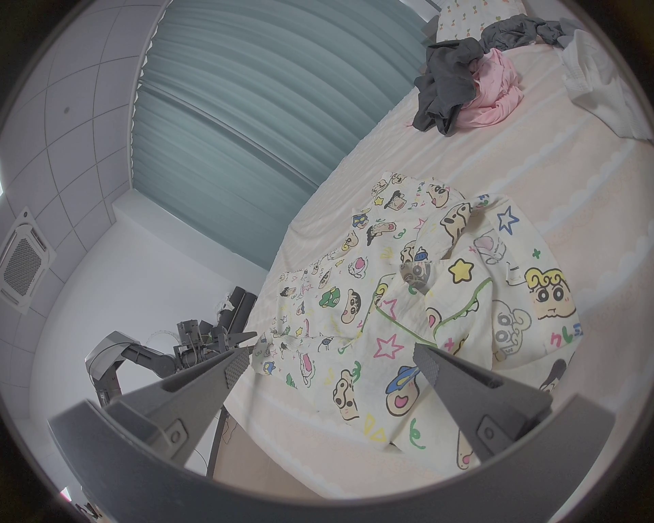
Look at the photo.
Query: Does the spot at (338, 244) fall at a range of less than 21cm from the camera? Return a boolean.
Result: False
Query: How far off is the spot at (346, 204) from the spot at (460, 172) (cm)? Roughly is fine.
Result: Best guess: 37cm.
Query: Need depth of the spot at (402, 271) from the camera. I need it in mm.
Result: 174mm from the camera.
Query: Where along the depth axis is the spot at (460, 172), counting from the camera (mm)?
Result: The spot at (460, 172) sits about 202mm away.
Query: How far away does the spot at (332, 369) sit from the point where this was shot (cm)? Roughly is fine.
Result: Estimated at 19cm.
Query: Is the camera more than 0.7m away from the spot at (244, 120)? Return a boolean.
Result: True
